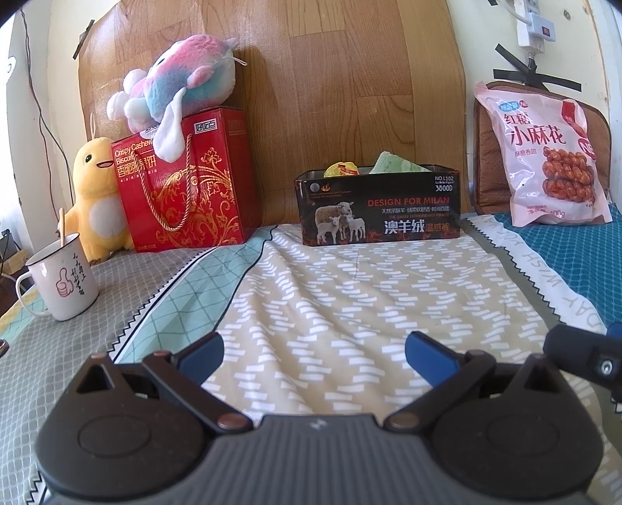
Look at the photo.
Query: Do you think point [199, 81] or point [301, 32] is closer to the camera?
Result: point [199, 81]
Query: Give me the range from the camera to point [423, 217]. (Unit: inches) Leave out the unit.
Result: 13
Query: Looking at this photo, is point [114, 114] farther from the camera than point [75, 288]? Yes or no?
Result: Yes
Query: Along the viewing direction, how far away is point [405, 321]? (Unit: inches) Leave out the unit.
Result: 8
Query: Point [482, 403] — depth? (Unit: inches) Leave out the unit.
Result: 2
